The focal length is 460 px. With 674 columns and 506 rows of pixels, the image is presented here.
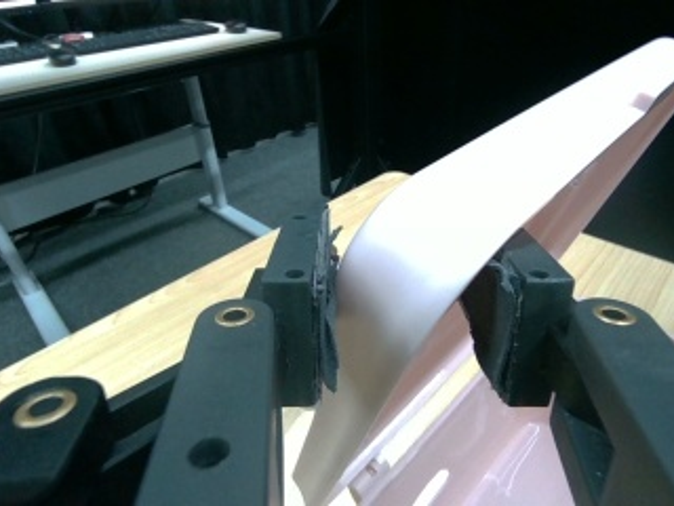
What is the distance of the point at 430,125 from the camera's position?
1.385 m

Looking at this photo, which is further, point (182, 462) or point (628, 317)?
point (628, 317)

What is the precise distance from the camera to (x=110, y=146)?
1.917 metres

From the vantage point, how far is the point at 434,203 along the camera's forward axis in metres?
0.089

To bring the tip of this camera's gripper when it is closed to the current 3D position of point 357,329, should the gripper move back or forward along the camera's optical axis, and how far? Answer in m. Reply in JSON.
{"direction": "back", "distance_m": 0.019}

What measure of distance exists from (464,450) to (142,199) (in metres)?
2.103

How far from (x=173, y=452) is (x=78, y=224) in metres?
2.195

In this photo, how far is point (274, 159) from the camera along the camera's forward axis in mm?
2413

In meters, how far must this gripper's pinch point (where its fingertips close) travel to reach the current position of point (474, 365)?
0.328

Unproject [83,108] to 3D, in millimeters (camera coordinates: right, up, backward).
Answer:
(-967, 552, -1795)

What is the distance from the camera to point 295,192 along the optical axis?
6.868 feet

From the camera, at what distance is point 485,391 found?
264 mm

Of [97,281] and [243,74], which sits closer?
[97,281]

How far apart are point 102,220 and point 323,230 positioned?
6.970ft

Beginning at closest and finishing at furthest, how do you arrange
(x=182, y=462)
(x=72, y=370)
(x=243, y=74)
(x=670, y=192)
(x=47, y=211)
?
(x=182, y=462), (x=72, y=370), (x=670, y=192), (x=47, y=211), (x=243, y=74)

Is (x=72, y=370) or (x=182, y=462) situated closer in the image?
(x=182, y=462)

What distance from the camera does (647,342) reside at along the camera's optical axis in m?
0.064

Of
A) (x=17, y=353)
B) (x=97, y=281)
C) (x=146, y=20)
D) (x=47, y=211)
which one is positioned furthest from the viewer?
(x=146, y=20)

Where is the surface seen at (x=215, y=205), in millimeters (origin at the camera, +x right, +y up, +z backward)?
(-492, 194, -1902)

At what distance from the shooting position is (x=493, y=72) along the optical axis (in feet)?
3.697

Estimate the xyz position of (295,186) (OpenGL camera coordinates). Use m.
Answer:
(-0.187, 0.309, -2.146)

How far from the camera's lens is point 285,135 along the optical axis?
2.669m

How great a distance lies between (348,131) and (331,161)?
12.5cm

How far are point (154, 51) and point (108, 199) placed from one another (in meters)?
1.000

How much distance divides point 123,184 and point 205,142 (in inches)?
12.89

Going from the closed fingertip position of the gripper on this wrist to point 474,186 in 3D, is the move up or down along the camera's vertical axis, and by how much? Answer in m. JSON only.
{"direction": "up", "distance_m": 0.021}

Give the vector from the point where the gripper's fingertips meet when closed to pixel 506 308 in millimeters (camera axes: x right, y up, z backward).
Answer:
(15, -3, 32)
